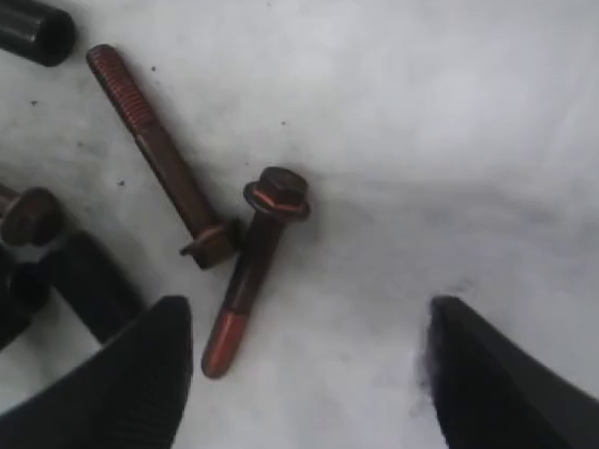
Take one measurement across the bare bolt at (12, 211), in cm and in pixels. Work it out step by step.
Physical size: about 1.7 cm
Edges: (5, 241), (18, 193)
Size in the image = sqrt((18 - 5)^2 + (241 - 193)^2) = 50 px
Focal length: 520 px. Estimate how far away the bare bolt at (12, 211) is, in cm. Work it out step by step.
Distance from the camera = focal length * physical size / size in the image = 520 * 1.7 / 50 = 17.7 cm
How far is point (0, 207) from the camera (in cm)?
18.1
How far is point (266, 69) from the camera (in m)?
0.166
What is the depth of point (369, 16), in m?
0.156
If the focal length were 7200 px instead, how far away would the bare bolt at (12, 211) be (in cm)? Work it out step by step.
Distance from the camera = focal length * physical size / size in the image = 7200 * 1.7 / 50 = 244.8 cm
